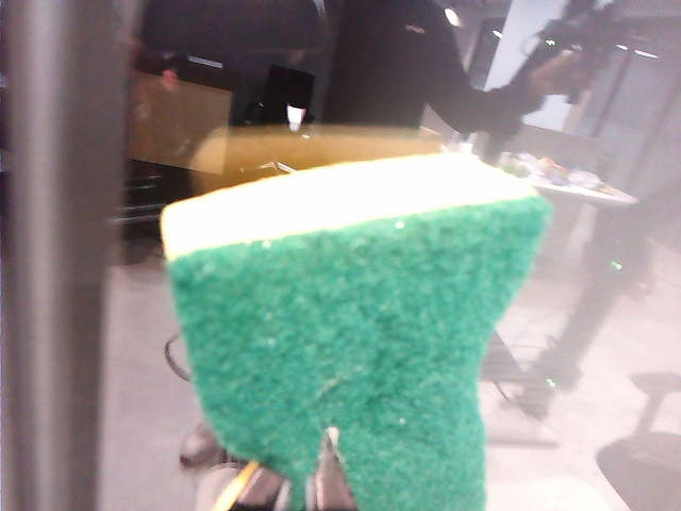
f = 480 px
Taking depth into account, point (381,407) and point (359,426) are 6 mm apart.
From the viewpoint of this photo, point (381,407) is 108 mm away.
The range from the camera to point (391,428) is 109 mm.
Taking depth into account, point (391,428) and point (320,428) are 18 mm apart.
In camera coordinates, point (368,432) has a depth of 108 mm.
